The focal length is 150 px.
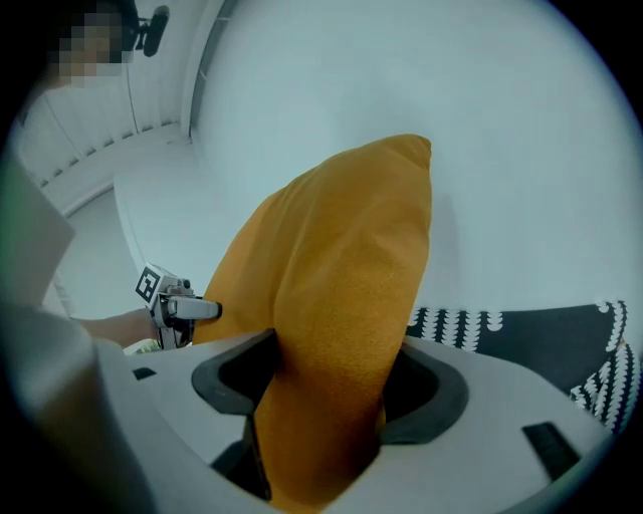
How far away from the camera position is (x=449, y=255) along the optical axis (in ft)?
1.137

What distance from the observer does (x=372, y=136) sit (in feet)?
1.111

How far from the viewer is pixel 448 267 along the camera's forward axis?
0.359 metres

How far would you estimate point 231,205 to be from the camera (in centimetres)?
104.9

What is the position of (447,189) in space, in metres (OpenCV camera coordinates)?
(0.296, -0.164, 0.289)

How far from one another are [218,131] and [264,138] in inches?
25.93

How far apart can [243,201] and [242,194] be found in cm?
4.9

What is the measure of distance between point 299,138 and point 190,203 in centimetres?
133.9

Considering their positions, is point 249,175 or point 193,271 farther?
point 193,271

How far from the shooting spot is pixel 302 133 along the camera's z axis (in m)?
0.456

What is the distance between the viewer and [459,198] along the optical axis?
0.278 m

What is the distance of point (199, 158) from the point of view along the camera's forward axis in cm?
117.8

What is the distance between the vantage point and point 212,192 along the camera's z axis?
123.4 cm

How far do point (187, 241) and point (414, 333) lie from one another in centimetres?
174.4

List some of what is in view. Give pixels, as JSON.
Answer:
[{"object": "pillow", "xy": [341, 332]}]

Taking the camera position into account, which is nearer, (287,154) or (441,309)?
(441,309)

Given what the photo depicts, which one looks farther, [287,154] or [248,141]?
[248,141]

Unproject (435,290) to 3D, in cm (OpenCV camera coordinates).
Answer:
(34.9, 10.5, 41.1)
